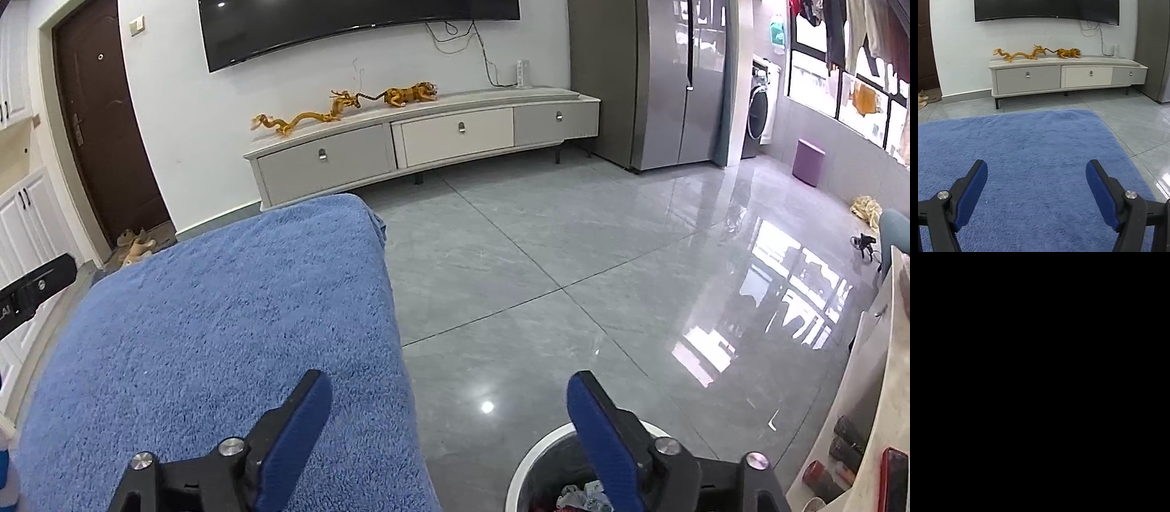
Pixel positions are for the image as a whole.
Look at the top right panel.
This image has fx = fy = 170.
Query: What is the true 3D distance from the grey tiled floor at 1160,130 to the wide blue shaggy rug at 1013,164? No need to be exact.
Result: Best guess: 1.4 meters.
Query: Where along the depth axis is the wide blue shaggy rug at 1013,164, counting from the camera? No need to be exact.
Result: Close to 0.3 meters.
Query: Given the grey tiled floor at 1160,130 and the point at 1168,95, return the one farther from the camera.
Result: I think the point at 1168,95.
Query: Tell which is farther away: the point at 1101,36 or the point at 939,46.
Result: The point at 1101,36 is more distant.
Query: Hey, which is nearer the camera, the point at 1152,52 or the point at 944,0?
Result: The point at 944,0, it seems.
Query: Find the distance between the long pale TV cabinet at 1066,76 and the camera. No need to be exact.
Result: It's about 1.5 meters away.
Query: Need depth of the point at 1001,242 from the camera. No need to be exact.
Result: About 0.2 meters.
